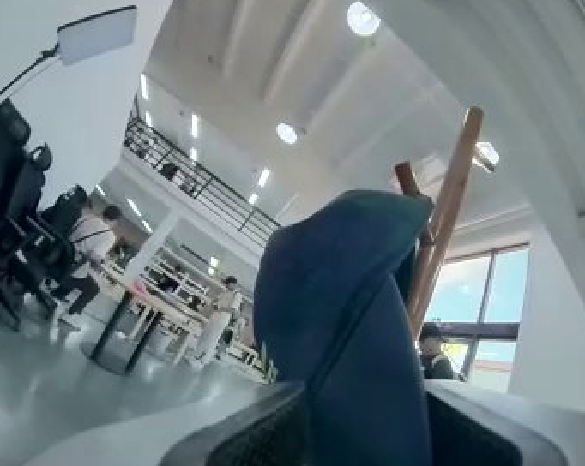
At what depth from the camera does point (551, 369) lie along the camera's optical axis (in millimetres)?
2160

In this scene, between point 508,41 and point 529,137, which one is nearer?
point 508,41

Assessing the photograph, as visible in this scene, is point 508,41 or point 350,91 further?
point 350,91

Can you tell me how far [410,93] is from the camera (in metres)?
4.260

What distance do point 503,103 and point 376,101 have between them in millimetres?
4258

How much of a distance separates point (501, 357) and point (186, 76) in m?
9.617

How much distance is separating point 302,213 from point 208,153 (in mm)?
3049

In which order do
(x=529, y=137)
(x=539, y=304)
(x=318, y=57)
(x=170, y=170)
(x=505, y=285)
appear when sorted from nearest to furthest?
1. (x=529, y=137)
2. (x=539, y=304)
3. (x=505, y=285)
4. (x=318, y=57)
5. (x=170, y=170)

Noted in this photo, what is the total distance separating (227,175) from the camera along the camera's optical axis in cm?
717.2

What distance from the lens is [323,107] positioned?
5732mm

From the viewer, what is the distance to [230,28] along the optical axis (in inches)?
210.96

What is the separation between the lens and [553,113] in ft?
3.269

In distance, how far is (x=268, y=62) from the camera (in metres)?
5.648

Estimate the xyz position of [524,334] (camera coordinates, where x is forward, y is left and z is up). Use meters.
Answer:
(2.843, -3.571, -1.612)

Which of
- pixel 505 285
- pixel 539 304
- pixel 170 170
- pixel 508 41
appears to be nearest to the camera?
pixel 508 41

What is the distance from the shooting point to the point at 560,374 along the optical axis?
2.004 meters

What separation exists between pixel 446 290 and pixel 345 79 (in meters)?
5.429

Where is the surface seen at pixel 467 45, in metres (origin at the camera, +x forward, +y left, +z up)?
(1.010, -0.842, 1.032)

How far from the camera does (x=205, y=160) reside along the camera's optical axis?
7162 mm

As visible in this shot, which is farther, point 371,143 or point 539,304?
point 371,143

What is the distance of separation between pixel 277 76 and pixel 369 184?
350.1 centimetres

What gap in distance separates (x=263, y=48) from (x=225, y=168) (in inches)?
122.68

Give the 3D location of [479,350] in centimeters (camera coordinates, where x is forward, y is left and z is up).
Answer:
(382.8, -350.6, -228.9)
